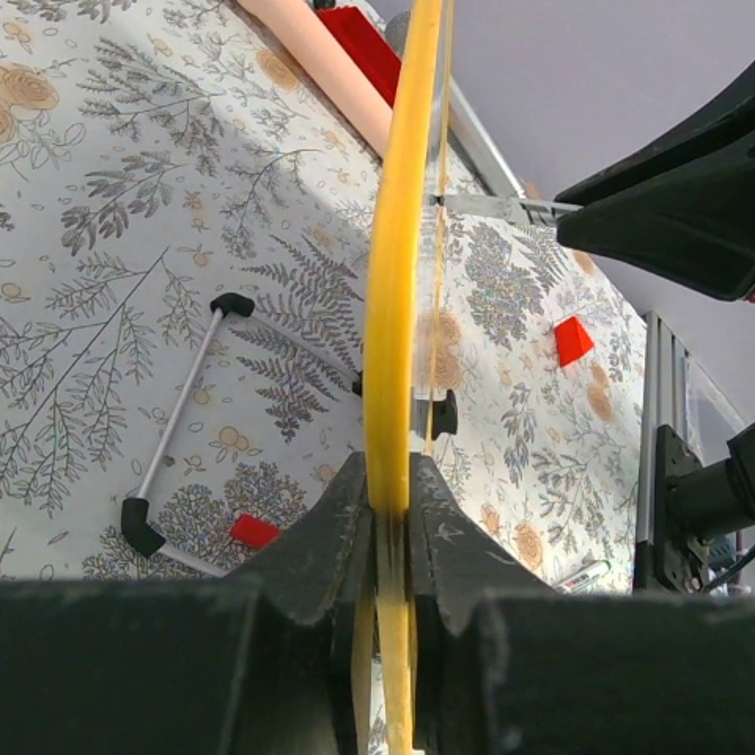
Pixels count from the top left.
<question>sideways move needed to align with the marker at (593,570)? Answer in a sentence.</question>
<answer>The left-right offset of the marker at (593,570) with respect to the end effector is 14.8 cm to the right.</answer>
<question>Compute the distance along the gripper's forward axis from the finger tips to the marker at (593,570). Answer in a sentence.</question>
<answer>The forward offset of the marker at (593,570) from the gripper's fingertips along the tool axis is 13.7 cm.</answer>
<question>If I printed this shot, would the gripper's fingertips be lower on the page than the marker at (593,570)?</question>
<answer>No.</answer>
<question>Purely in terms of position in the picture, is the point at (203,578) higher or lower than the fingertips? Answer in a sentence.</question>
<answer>The point at (203,578) is lower in the picture.</answer>
